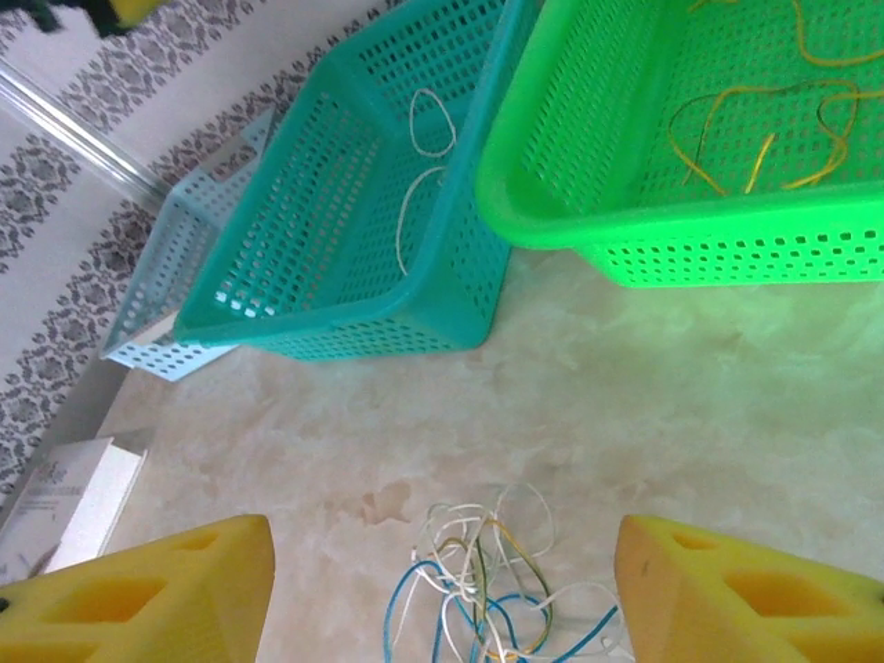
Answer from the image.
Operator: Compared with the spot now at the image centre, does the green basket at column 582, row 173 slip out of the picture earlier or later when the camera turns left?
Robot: Earlier
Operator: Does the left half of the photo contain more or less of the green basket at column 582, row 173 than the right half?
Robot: Less
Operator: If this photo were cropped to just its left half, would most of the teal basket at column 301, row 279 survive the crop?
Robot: Yes
